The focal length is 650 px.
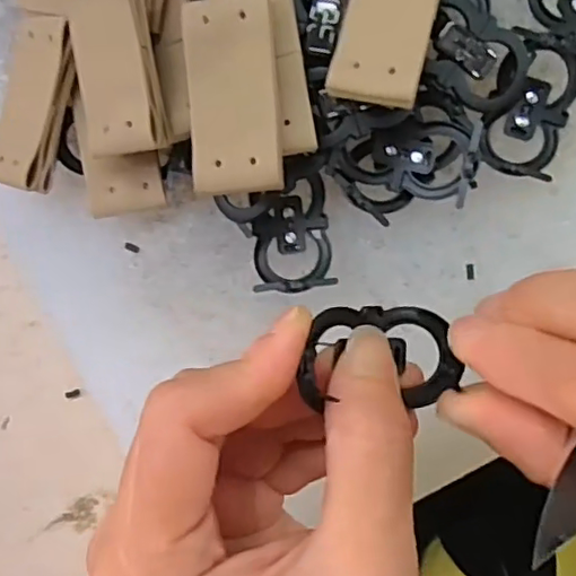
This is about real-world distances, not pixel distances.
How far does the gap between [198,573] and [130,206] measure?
126 mm

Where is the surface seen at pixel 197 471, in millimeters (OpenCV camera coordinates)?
(-20, 39, 143)

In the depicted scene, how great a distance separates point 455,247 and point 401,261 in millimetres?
19

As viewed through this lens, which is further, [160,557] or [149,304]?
[149,304]

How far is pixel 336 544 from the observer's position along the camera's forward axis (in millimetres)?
147

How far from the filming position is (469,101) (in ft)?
0.706

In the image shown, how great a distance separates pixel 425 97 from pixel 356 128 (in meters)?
0.028

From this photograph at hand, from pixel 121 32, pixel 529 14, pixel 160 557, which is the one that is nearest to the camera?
pixel 160 557

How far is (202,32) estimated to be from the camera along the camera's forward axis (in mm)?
192

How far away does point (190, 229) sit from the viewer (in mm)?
235

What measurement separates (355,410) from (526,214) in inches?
4.38

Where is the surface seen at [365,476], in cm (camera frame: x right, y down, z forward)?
(1.7, 4.1, 14.9)

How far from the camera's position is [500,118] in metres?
0.222

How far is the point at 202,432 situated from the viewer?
143 mm

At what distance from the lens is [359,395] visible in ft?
0.513

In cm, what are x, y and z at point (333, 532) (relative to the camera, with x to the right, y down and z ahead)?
(1.0, 5.3, 14.8)

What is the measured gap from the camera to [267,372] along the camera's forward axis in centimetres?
14.8

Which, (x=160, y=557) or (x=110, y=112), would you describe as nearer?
(x=160, y=557)

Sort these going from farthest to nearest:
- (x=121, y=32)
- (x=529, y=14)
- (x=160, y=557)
(x=529, y=14) > (x=121, y=32) > (x=160, y=557)

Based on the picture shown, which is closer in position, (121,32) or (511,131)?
(121,32)

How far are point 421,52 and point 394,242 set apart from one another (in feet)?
0.217

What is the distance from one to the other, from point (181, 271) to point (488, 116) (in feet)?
0.400

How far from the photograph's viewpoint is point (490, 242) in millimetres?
226
